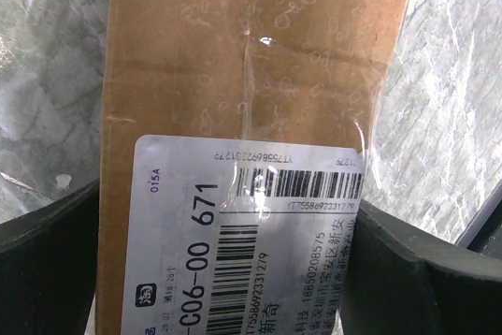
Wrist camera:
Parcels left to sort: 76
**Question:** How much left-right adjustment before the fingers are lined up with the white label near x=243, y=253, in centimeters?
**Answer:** Around 0.9 cm to the right.

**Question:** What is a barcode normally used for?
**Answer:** It is scanned by a machine to identify and track an item.

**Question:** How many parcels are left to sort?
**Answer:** There are 76 parcels left to sort.

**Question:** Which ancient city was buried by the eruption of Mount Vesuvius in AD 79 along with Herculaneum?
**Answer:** Pompeii was buried by that eruption.

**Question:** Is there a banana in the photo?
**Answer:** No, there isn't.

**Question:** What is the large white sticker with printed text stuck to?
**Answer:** It is stuck to the brown package.

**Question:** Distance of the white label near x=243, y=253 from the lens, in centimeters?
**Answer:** 9.8 cm from the camera.

